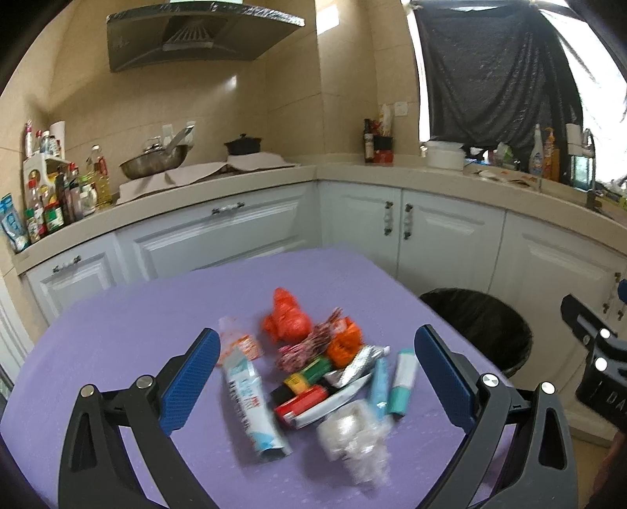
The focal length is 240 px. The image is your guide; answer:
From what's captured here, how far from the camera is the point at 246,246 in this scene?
2.810 ft

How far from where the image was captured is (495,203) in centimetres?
47.3

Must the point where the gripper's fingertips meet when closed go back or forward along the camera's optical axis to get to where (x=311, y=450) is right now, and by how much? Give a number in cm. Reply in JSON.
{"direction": "forward", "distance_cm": 3.0}

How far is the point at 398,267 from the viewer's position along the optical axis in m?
0.817

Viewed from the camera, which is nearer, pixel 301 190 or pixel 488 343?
pixel 488 343

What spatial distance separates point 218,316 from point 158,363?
0.121 metres

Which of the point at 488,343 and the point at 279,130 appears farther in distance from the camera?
the point at 279,130

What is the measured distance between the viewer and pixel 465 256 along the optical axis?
612mm

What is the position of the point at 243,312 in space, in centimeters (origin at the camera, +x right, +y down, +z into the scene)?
(-11.1, 7.5, 35.0)

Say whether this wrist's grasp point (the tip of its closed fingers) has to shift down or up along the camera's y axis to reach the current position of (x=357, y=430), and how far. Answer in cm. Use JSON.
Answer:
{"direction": "down", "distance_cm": 9.7}

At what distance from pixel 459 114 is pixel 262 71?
116.4cm

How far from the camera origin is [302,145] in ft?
3.696

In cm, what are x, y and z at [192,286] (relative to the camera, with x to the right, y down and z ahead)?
(-24.2, 4.6, 42.4)

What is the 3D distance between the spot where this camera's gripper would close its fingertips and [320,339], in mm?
136

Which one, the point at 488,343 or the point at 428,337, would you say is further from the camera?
the point at 488,343

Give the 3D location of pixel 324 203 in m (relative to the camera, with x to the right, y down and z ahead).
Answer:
(0.034, -0.252, 0.992)

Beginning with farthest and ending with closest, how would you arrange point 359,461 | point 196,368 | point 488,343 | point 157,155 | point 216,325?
point 157,155
point 488,343
point 216,325
point 359,461
point 196,368

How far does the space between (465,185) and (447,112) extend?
2.533ft

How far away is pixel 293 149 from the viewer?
1.184 metres

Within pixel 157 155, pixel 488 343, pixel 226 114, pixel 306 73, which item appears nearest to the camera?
pixel 488 343

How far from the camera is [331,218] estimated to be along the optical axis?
99.5 cm

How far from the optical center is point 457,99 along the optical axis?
0.866 metres

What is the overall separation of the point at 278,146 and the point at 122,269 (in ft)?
3.502

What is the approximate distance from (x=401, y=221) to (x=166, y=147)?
85.4 cm

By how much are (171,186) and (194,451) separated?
0.762 meters

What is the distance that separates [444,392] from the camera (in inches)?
2.95

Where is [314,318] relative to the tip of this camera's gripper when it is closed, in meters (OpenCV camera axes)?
(-0.002, 0.043, 0.201)
